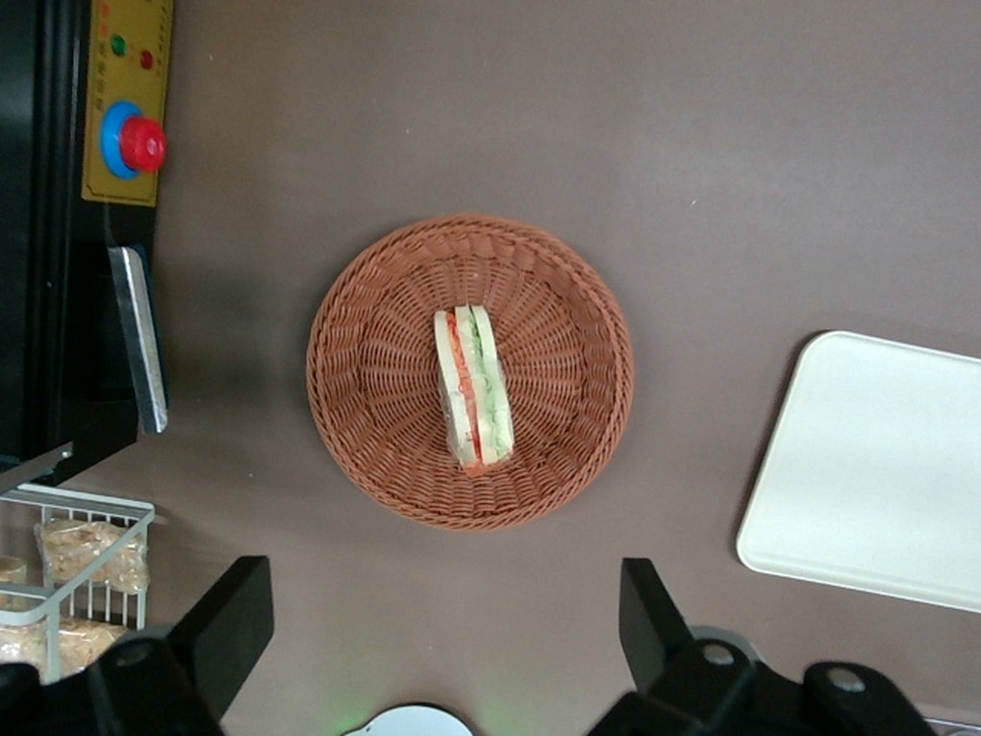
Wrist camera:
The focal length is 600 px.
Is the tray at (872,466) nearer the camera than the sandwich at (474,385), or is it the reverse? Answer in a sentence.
When the tray at (872,466) and the sandwich at (474,385) are compared by distance to the camera, the closer is the sandwich.
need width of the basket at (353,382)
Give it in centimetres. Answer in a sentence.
The width across the basket at (353,382) works out to 29.2 cm.
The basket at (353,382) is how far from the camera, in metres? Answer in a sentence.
The basket at (353,382) has a depth from the camera of 0.573 m.
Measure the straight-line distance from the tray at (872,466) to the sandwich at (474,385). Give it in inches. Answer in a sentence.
The tray at (872,466) and the sandwich at (474,385) are 16.6 in apart.
